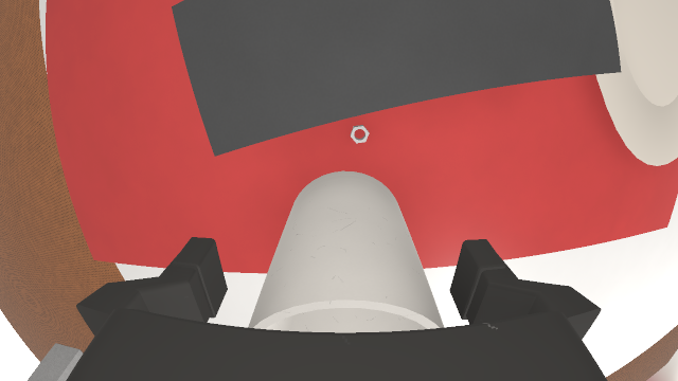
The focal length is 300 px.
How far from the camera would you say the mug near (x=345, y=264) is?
Approximately 92 mm
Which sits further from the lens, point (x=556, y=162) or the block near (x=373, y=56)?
Point (x=556, y=162)
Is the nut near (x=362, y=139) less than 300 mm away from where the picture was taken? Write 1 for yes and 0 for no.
1
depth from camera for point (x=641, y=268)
Approximately 218 mm
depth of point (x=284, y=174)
Approximately 183 mm
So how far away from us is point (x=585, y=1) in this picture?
Approximately 70 mm
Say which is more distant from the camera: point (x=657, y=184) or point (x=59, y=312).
Point (x=59, y=312)
